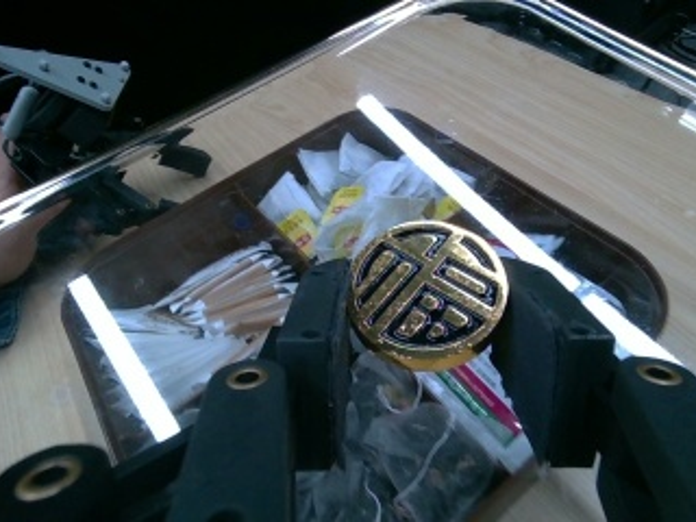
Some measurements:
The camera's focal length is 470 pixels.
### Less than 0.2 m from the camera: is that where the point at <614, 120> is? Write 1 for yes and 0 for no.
0

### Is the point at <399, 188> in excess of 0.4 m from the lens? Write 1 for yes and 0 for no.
0

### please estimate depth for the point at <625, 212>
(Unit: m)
0.325

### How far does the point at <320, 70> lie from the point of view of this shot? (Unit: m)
0.528

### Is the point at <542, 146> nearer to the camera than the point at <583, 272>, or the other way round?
point at <583, 272>

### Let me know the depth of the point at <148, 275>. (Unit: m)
0.318

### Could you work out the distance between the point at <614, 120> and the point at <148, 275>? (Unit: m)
0.386

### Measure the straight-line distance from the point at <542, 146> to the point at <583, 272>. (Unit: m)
0.175

